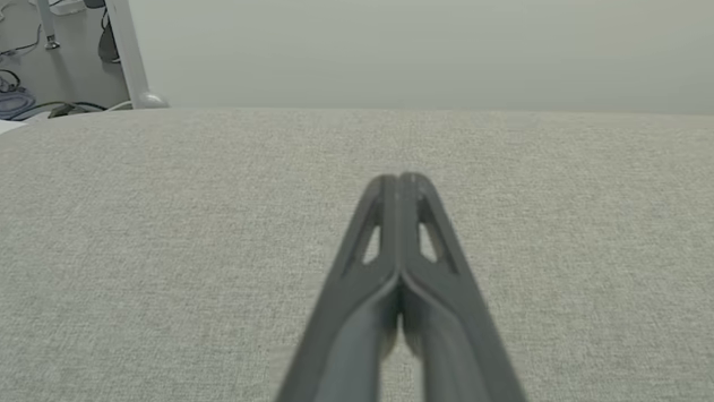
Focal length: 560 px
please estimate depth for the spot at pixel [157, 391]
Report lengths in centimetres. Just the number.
25.4

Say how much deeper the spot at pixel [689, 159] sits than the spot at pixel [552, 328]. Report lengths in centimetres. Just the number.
11.8

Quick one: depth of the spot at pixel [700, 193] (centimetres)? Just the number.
34.9

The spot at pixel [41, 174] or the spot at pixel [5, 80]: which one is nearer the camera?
spot at pixel [41, 174]

